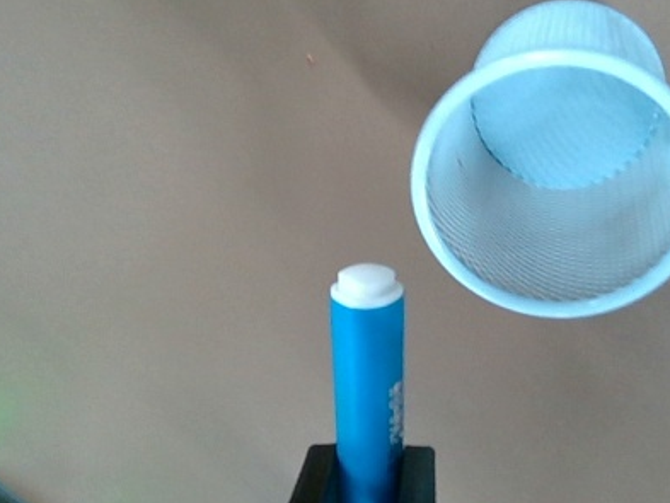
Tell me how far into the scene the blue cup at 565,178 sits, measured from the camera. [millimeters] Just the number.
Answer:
279
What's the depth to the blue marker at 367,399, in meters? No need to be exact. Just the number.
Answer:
0.14
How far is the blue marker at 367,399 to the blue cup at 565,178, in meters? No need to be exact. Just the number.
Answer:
0.18
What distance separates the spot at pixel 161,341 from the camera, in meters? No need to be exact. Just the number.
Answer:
0.42
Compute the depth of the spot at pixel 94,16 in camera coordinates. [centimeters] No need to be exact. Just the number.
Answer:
32
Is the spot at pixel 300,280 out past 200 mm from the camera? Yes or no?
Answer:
yes
